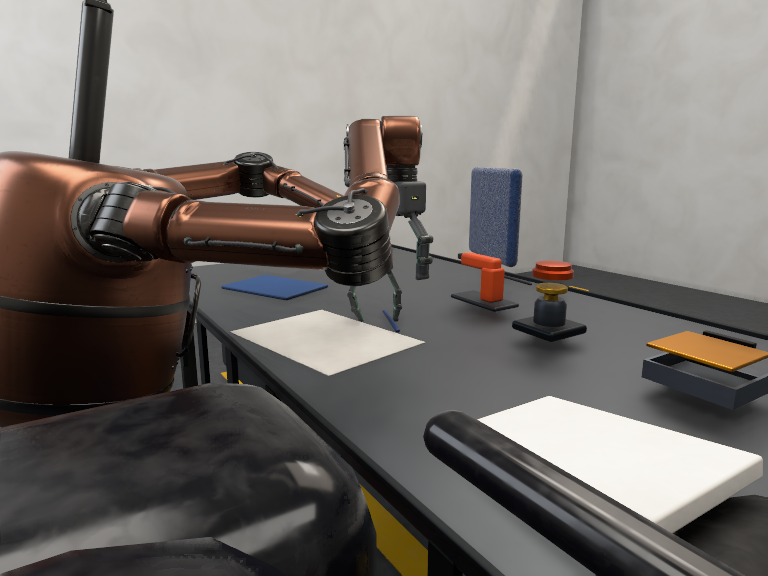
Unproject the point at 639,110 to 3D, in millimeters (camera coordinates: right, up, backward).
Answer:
(2416, 1678, -5188)

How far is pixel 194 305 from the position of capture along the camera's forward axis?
109.7 cm

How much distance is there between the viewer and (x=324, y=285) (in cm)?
175.3

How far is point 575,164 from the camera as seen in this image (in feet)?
19.253

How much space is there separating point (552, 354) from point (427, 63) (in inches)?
154.34

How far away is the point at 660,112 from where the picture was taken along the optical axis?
502.0 centimetres

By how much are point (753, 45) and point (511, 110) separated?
191.7 cm

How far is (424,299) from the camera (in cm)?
162.5

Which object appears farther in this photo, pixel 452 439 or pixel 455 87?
pixel 455 87

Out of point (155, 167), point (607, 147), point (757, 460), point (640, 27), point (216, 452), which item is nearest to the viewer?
point (216, 452)

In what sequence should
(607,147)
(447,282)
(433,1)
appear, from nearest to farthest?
(447,282) → (433,1) → (607,147)

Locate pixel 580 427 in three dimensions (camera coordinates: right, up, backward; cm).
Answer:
(27.3, -19.4, -76.3)

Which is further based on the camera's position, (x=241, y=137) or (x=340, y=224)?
(x=241, y=137)

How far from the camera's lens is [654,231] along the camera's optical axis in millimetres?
5212

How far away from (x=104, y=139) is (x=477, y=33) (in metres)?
3.154

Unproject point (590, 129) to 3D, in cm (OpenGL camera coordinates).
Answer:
(213.0, 163.5, -566.0)

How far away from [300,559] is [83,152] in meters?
0.871

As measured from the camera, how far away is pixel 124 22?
10.948ft

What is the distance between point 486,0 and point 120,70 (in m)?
3.073

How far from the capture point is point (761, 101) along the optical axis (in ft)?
14.197

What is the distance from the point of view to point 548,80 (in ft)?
17.431

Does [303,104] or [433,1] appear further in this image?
[433,1]

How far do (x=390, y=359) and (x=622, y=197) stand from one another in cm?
501.8
